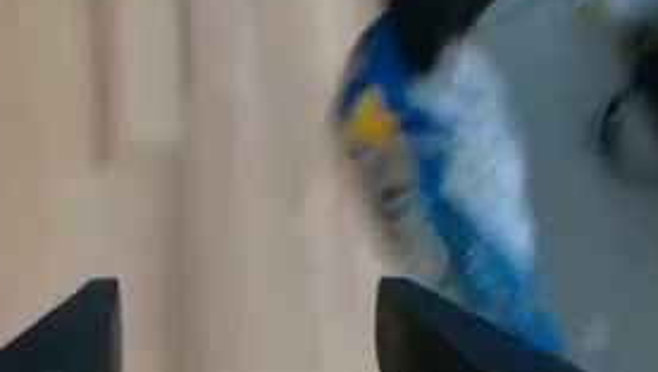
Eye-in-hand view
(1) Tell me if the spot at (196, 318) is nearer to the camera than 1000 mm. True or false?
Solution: True.
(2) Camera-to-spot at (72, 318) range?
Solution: Close to 86 mm.
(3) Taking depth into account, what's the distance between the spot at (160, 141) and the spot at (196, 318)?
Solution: Best guess: 124 mm.
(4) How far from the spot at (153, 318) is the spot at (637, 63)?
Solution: That's roughly 2414 mm.
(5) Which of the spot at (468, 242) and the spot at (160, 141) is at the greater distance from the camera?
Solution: The spot at (160, 141) is more distant.
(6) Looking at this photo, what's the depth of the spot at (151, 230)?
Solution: Somewhere near 489 mm.
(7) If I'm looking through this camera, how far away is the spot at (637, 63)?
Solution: The spot at (637, 63) sits about 2595 mm away.
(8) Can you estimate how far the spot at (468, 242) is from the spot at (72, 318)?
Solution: Around 240 mm.
